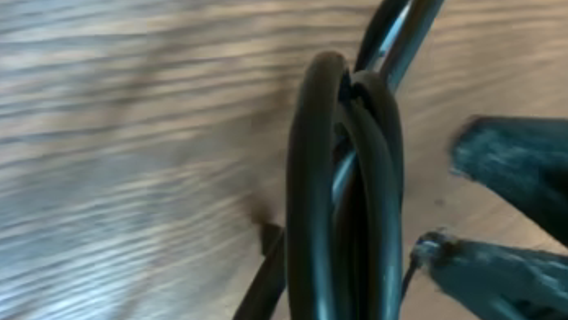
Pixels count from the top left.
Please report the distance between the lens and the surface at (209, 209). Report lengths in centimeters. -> Approximately 26.1 cm
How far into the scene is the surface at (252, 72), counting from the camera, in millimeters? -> Approximately 255 mm
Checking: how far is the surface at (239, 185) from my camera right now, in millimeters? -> Approximately 266 mm
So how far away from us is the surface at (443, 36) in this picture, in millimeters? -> Approximately 315 mm
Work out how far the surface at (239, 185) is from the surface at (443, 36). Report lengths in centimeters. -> Approximately 15.6 cm
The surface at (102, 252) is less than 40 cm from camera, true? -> Yes
